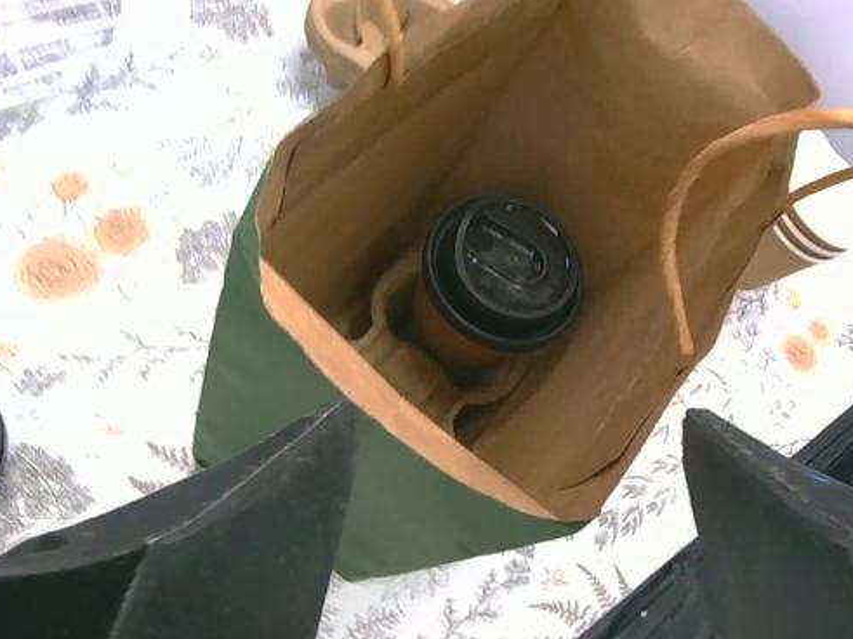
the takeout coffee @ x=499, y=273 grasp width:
0.092 meters.
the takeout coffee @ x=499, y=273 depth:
0.343 meters.
